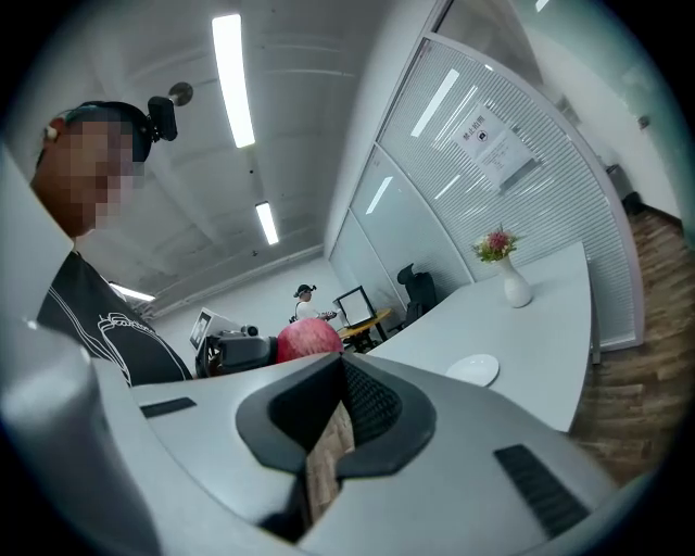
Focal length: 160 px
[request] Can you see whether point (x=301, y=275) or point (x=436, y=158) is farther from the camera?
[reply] point (x=301, y=275)
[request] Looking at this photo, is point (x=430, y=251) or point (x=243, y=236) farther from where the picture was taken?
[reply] point (x=243, y=236)
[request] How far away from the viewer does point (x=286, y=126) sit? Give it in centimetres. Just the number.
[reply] 199
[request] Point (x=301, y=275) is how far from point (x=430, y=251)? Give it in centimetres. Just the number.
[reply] 393
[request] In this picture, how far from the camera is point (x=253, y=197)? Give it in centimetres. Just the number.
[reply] 300
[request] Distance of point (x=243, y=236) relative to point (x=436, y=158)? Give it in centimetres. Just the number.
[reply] 442
